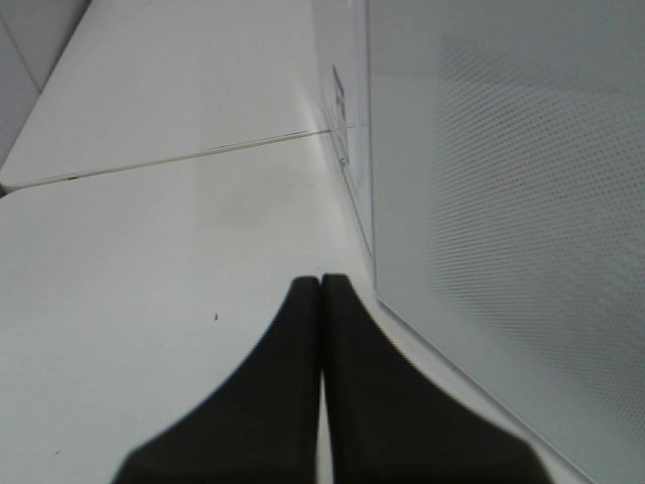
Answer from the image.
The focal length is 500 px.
Operator: Please tell me the depth of pixel (x=36, y=104) as seen from the camera. A rough figure will do. Write numbers in words.
Robot: Six hundred ninety-three millimetres.
Operator: which one is more distant pixel (x=376, y=200) or pixel (x=380, y=120)
Robot: Pixel (x=376, y=200).
Operator: Which is the closer of the two, pixel (x=452, y=328) or pixel (x=514, y=47)?
Robot: Pixel (x=514, y=47).
Operator: Which one is less deep in the scene, pixel (x=255, y=246) or pixel (x=391, y=193)?
Robot: Pixel (x=391, y=193).
Operator: Estimate the distance that separates pixel (x=255, y=246) and pixel (x=380, y=120). A rough figure will do. Write numbers in words.
Robot: Two hundred three millimetres.
